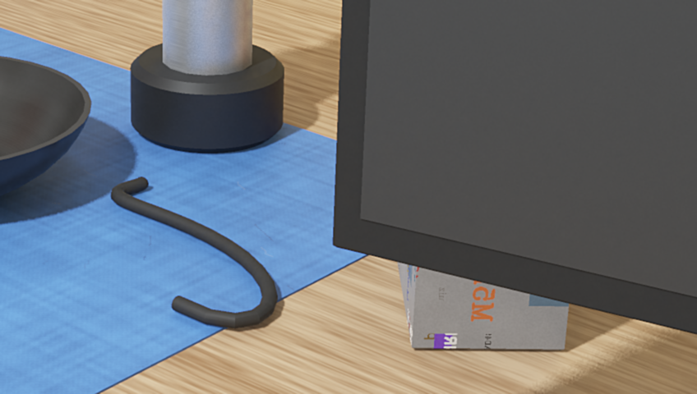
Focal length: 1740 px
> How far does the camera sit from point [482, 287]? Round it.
I'd estimate 0.64 m.
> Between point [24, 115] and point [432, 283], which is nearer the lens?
The closer one is point [432, 283].
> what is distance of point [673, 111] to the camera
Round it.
It's about 0.46 m away.
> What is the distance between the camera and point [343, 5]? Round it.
Its depth is about 0.49 m.
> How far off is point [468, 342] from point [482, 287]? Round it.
Approximately 0.02 m.
